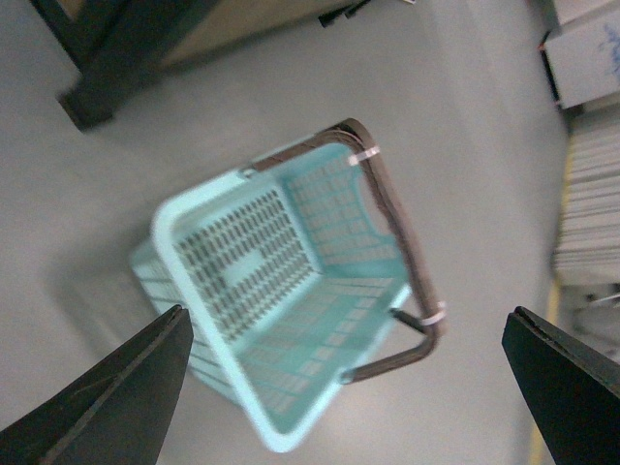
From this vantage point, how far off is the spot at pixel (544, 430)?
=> 86 millimetres.
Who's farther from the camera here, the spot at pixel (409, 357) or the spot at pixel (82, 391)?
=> The spot at pixel (409, 357).
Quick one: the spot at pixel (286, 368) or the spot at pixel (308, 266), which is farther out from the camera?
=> The spot at pixel (308, 266).
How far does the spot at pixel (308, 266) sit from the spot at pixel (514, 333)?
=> 639 millimetres.
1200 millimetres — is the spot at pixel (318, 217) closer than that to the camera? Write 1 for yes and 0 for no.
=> 1
